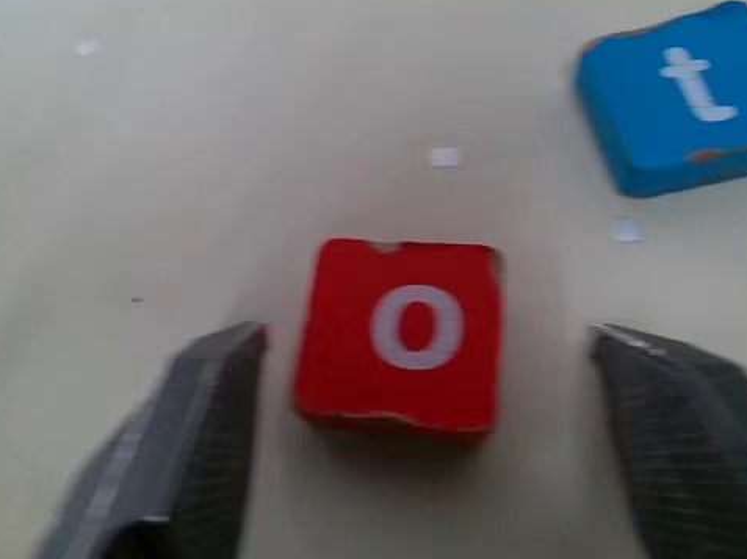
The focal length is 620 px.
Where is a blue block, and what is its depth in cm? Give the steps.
Location: (696, 104)
Edge pixels: (674, 21), (720, 181)
Span in pixels = √((720 - 674)² + (181 - 21)²) = 166 px
Real span ≈ 3.1 cm
Distance = focal length · real span / span in pixels = 620 · 3.1 / 166 = 11.6 cm
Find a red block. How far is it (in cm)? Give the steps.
Location: (403, 331)
Edge pixels: (303, 334), (501, 345)
Span in pixels = √((501 - 303)² + (345 - 334)²) = 198 px
Real span ≈ 3.0 cm
Distance = focal length · real span / span in pixels = 620 · 3.0 / 198 = 9.4 cm
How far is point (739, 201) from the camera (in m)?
0.108
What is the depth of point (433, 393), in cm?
8.9
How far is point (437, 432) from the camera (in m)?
0.089
